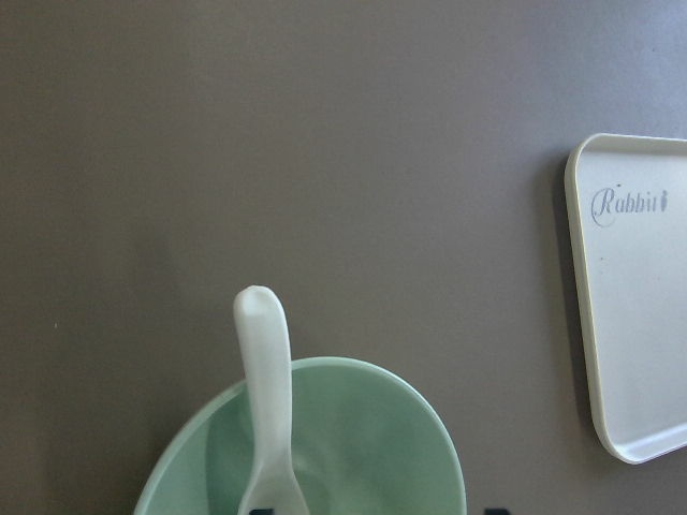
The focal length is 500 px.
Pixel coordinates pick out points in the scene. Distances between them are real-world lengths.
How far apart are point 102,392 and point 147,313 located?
0.119 ft

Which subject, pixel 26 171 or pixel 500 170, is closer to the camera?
pixel 26 171

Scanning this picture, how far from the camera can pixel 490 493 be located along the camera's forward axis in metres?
0.286

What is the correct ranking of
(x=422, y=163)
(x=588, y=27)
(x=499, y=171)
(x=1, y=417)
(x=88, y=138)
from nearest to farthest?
(x=1, y=417), (x=88, y=138), (x=422, y=163), (x=499, y=171), (x=588, y=27)

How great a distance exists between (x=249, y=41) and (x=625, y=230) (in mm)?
284

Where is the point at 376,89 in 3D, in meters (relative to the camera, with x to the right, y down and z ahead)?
(0.018, -0.095, 0.279)

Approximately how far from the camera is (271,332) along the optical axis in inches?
6.79

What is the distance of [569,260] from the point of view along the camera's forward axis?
0.332 metres

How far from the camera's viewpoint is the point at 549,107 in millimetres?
337

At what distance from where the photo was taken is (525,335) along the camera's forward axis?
1.014ft

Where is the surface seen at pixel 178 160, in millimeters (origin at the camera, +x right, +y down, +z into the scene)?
(-76, -46, 228)

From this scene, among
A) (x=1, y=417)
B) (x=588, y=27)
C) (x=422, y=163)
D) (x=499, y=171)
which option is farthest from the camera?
(x=588, y=27)

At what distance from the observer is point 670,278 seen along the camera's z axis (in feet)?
1.226

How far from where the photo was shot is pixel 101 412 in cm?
20.6

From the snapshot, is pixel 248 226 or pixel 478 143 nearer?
pixel 248 226

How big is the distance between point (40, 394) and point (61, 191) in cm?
8.2

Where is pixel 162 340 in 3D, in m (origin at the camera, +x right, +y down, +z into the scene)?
(-0.079, 0.035, 0.218)

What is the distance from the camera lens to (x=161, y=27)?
0.756 feet

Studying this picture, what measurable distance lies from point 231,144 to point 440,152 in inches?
4.87

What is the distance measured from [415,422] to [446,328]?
0.078 meters

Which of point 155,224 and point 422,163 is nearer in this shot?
point 155,224

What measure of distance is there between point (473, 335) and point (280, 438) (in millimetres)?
144

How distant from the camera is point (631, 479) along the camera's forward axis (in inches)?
13.31
